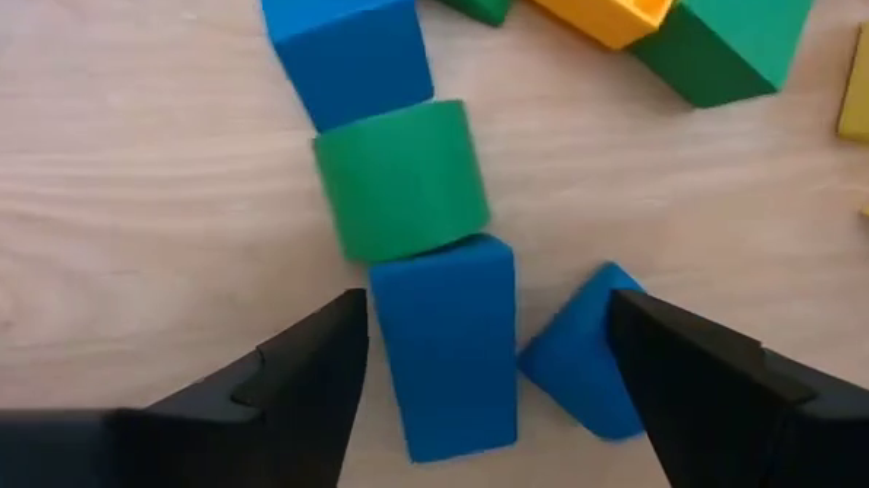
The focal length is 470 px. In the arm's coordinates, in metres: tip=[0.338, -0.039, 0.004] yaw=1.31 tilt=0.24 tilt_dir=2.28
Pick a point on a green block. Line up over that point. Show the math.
Green block: at (401, 179)
Where the gripper would land: (485, 312)
Error right in the picture ~ -0.019 m
Error up in the picture ~ 0.031 m
Picture right, in the arm's axes = (cos(yaw), sin(yaw)) = (cos(1.31), sin(1.31)) = (0.258, 0.966)
Picture up, in the arm's axes = (-sin(yaw), cos(yaw)) = (-0.966, 0.258)
Move = error right * picture right + error up * picture up = -0.019 * (0.258, 0.966) + 0.031 * (-0.966, 0.258) = (-0.035, -0.010) m
New position = tip + move = (0.338, -0.039) + (-0.035, -0.010) = (0.303, -0.049) m
Distance to move = sqrt((-0.035)**2 + (-0.010)**2) = 0.036 m
Lined up to begin with (within 0.02 m)? 0.036 >= 0.02, so no
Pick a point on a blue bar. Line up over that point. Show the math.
Blue bar: at (445, 345)
Where the gripper would land: (485, 312)
Error right in the picture ~ -0.010 m
Error up in the picture ~ -0.006 m
Picture right, in the arm's axes = (cos(yaw), sin(yaw)) = (cos(1.31), sin(1.31)) = (0.258, 0.966)
Picture up, in the arm's axes = (-sin(yaw), cos(yaw)) = (-0.966, 0.258)
Move = error right * picture right + error up * picture up = -0.010 * (0.258, 0.966) + (-0.006) * (-0.966, 0.258) = (0.003, -0.011) m
New position = tip + move = (0.338, -0.039) + (0.003, -0.011) = (0.341, -0.050) m
Distance to move = sqrt(0.003**2 + (-0.011)**2) = 0.011 m
Lined up to begin with (within 0.02 m)? 0.011 < 0.02, so yes
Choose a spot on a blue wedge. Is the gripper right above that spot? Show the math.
Blue wedge: at (581, 369)
Where the gripper would land: (485, 312)
Error right in the picture ~ 0.024 m
Error up in the picture ~ -0.016 m
Picture right, in the arm's axes = (cos(yaw), sin(yaw)) = (cos(1.31), sin(1.31)) = (0.258, 0.966)
Picture up, in the arm's axes = (-sin(yaw), cos(yaw)) = (-0.966, 0.258)
Move = error right * picture right + error up * picture up = 0.024 * (0.258, 0.966) + (-0.016) * (-0.966, 0.258) = (0.022, 0.019) m
New position = tip + move = (0.338, -0.039) + (0.022, 0.019) = (0.360, -0.020) m
Distance to move = sqrt(0.022**2 + 0.019**2) = 0.029 m
Lined up (within 0.02 m)? 0.029 >= 0.02, so no
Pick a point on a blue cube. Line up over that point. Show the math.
Blue cube: at (344, 37)
Where the gripper would land: (485, 312)
Error right in the picture ~ -0.031 m
Error up in the picture ~ 0.060 m
Picture right, in the arm's axes = (cos(yaw), sin(yaw)) = (cos(1.31), sin(1.31)) = (0.258, 0.966)
Picture up, in the arm's axes = (-sin(yaw), cos(yaw)) = (-0.966, 0.258)
Move = error right * picture right + error up * picture up = -0.031 * (0.258, 0.966) + 0.060 * (-0.966, 0.258) = (-0.066, -0.014) m
New position = tip + move = (0.338, -0.039) + (-0.066, -0.014) = (0.272, -0.053) m
Distance to move = sqrt((-0.066)**2 + (-0.014)**2) = 0.067 m
Lined up to begin with (within 0.02 m)? 0.067 >= 0.02, so no
